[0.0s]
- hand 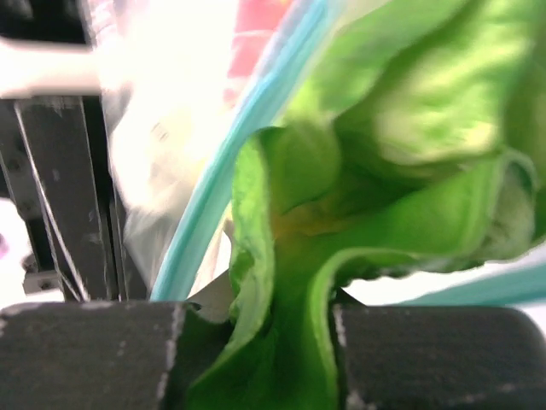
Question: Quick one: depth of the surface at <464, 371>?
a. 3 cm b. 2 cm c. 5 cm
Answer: a

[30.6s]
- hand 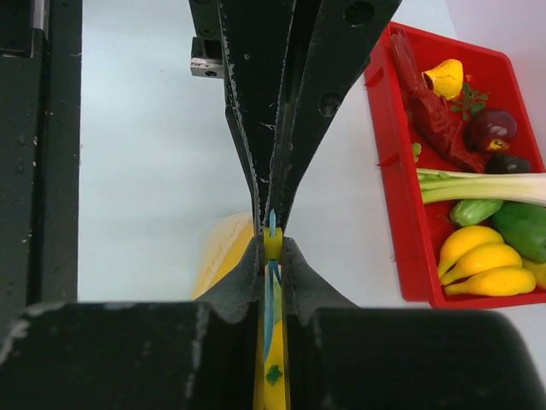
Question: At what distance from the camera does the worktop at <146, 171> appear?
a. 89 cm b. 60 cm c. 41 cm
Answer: c

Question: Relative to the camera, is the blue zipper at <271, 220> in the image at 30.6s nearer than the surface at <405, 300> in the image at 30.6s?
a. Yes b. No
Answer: a

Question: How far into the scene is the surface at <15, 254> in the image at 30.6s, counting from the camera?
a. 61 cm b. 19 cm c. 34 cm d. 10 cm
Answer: c

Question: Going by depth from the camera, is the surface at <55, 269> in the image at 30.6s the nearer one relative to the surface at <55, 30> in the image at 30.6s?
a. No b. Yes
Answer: b

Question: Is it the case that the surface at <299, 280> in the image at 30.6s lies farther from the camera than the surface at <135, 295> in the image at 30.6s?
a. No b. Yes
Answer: a

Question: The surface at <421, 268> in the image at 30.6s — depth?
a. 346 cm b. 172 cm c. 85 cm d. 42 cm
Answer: d

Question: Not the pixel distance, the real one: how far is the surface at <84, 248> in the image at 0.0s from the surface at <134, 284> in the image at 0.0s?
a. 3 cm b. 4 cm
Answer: a

